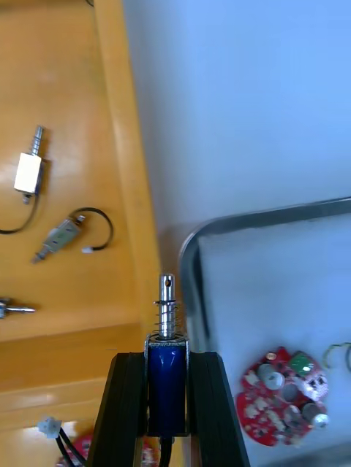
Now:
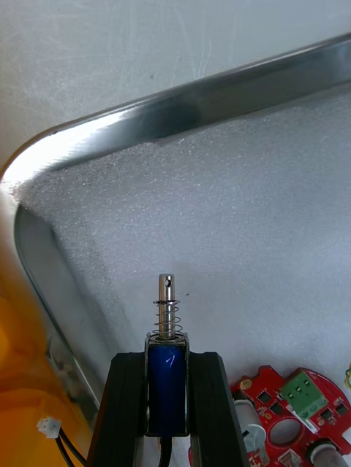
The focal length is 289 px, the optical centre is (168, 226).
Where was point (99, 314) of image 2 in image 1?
[201, 306]
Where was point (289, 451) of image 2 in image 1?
[291, 406]
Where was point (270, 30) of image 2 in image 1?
[294, 186]
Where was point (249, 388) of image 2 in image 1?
[272, 360]
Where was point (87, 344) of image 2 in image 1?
[197, 320]
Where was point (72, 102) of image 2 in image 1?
[208, 204]
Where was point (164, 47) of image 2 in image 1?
[251, 187]
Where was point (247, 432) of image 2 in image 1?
[273, 378]
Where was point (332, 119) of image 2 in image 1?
[318, 224]
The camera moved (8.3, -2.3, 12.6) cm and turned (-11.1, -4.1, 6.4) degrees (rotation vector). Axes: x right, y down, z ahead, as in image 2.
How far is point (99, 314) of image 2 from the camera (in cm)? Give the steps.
Match in image 1: (201, 306)
Lens distortion: small
With the camera's turn undone = (201, 306) rotated by (11.1, 4.1, -6.4) degrees = (226, 244)
Shift in x = 226 − 99 = 127 px
Pixels from centre = 226 − 168 = 58 px
Depth = (focal length × move right − pixels from centre × move ahead) / shift = (289 × 8.3 − 58 × 12.6) / 127 = (2398.7 − 730.8) / 127 = 1667.9 / 127 = 13.1 cm
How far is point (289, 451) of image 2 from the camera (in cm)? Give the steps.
Match in image 1: (291, 406)
Lens distortion: too large to triangulate
Depth by eye ≈ 15.5 cm
